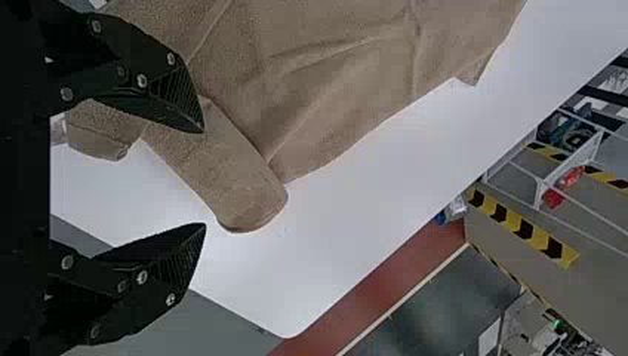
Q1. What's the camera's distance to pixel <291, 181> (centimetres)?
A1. 42.7 cm

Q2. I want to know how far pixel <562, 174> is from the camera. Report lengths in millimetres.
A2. 1974 mm

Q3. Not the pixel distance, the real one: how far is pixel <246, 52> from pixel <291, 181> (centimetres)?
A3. 17.3 cm

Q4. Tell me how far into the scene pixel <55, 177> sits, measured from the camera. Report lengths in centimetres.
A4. 28.3 cm

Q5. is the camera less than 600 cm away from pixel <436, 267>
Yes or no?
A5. yes

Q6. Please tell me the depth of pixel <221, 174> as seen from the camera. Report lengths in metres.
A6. 0.335 m

